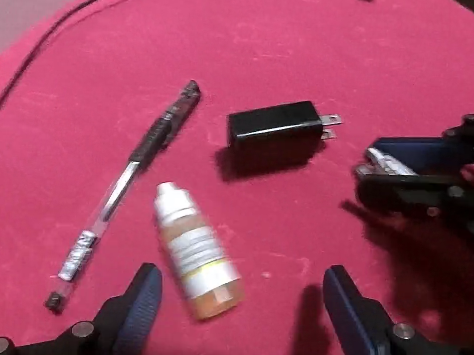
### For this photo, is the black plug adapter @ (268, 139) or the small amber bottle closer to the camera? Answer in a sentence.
The small amber bottle is the nearer one.

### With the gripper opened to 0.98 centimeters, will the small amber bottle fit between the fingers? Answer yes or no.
No

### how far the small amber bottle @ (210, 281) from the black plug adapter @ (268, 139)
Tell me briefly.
Roughly 6.6 centimeters.

